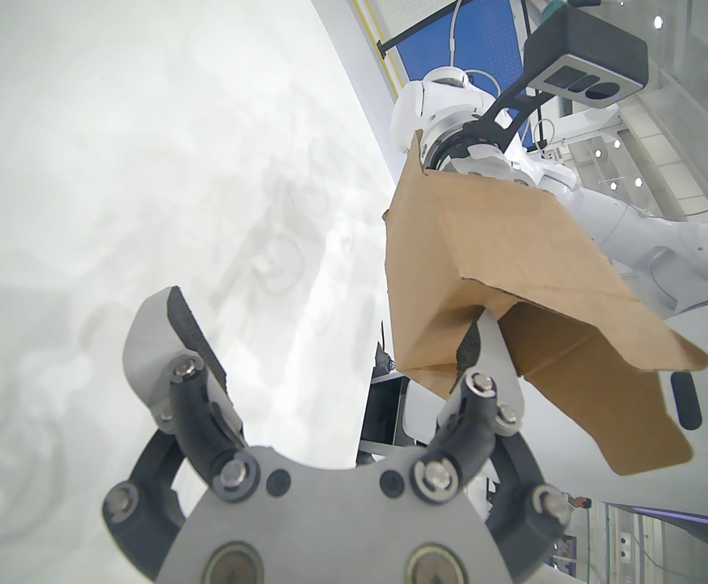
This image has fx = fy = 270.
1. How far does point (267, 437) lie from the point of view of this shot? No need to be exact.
27 centimetres
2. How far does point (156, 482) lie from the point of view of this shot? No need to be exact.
7 centimetres
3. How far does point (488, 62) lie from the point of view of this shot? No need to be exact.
207 centimetres
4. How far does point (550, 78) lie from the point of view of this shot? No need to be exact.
14 centimetres
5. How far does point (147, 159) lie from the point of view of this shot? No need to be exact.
20 centimetres
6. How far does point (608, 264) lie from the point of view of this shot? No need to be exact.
11 centimetres
